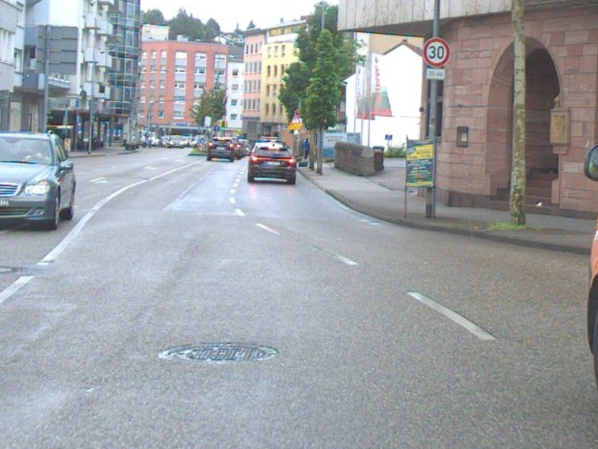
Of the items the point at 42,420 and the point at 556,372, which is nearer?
the point at 42,420

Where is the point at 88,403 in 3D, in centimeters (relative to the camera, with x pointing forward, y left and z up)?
(760, 115, -94)

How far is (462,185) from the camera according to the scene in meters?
32.9

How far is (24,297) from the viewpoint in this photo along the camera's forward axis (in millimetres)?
12264

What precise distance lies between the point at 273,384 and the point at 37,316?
334cm

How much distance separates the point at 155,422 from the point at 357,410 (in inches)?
42.6

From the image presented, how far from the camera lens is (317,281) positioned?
1363 cm

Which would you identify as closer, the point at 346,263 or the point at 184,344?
the point at 184,344

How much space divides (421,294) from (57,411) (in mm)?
5669

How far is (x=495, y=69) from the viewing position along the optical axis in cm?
3150

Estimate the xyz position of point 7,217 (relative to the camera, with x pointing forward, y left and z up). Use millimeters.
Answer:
(20402, 4328, 113)

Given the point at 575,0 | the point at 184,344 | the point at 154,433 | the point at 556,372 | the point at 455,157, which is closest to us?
the point at 154,433

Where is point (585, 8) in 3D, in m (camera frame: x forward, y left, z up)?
(28.09, -6.14, 4.39)

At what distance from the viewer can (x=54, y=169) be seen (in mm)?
21292

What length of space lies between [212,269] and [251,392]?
684 cm

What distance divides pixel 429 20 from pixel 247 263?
65.1 feet

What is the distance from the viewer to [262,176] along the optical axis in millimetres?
51765

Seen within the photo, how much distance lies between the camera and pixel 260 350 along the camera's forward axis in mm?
9439

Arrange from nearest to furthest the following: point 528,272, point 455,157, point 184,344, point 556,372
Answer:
point 556,372, point 184,344, point 528,272, point 455,157

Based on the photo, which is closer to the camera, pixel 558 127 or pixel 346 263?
pixel 346 263

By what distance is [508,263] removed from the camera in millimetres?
15604

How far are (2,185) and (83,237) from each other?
1946 mm

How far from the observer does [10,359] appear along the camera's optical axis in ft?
29.5
